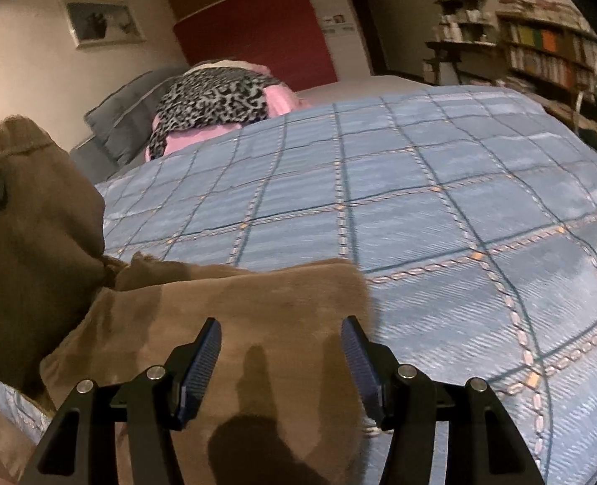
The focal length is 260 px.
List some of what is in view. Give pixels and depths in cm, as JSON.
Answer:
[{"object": "bedspread", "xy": [452, 231], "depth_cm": 22.9}, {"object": "pants", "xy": [243, 314], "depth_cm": 16.3}]

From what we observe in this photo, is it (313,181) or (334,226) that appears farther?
(313,181)

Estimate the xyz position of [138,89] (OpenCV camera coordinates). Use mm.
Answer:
(-1079, -1094, 1301)

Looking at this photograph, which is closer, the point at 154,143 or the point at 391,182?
the point at 391,182

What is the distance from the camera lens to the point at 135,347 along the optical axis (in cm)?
16.6

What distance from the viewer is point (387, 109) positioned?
532 mm

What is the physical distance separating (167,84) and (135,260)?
2189 millimetres

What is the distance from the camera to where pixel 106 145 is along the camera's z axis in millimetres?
1076

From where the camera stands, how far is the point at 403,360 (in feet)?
0.470

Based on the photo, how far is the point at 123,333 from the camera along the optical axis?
0.580ft

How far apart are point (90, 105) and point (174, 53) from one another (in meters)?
1.948

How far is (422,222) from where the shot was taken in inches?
9.97

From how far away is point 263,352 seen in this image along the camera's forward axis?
0.465ft

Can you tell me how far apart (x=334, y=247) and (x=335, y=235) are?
19mm

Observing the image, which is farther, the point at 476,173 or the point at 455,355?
the point at 476,173

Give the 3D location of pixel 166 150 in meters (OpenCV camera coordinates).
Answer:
(-0.583, -0.422, 0.995)

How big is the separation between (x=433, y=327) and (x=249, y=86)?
1.097 m

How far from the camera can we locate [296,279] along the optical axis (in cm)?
16.8
